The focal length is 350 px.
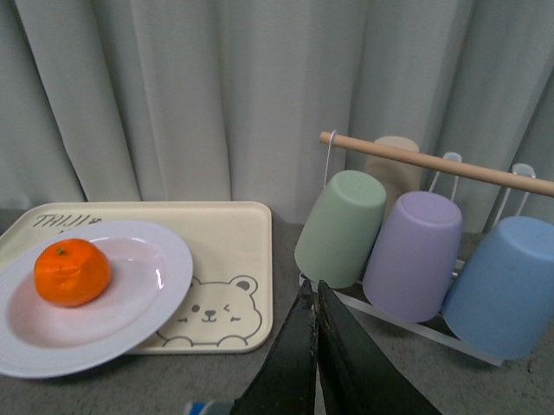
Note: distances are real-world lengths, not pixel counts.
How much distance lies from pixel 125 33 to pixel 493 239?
45.6cm

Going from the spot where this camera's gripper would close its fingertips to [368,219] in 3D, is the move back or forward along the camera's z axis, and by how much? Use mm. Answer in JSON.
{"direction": "forward", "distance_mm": 206}

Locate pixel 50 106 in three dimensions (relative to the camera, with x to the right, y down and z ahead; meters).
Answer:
(-0.308, -0.143, 0.464)

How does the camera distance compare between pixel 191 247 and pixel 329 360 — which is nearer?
pixel 329 360

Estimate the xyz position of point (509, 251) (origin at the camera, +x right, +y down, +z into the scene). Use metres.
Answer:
(0.173, 0.029, 0.255)

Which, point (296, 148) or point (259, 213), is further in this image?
point (259, 213)

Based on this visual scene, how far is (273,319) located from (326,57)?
0.312 m

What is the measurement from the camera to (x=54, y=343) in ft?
1.139

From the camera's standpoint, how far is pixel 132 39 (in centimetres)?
42.0

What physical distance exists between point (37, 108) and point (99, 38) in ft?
0.440

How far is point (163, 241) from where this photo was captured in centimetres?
44.7

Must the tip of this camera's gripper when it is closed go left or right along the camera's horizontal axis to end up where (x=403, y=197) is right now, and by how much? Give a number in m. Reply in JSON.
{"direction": "right", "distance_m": 0.102}

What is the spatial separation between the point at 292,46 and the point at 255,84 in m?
0.067

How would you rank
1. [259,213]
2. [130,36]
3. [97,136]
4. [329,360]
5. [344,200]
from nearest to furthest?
[329,360] < [344,200] < [130,36] < [97,136] < [259,213]

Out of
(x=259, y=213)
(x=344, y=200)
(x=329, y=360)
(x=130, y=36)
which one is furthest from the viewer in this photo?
(x=259, y=213)

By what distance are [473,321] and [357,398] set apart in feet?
0.921

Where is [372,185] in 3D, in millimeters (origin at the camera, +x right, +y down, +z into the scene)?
(89, -25, 321)

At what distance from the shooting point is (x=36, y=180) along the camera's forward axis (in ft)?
1.752

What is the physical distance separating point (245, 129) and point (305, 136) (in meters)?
0.088

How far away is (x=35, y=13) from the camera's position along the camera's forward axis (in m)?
0.372

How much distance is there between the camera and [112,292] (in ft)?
1.357

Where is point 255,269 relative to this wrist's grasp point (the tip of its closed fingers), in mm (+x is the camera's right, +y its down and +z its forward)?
(-36, 53, 352)

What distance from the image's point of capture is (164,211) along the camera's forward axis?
0.559m

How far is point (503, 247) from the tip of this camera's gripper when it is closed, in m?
0.228

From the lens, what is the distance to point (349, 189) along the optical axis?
1.031ft

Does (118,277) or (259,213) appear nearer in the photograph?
(118,277)

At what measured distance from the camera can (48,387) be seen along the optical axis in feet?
1.051
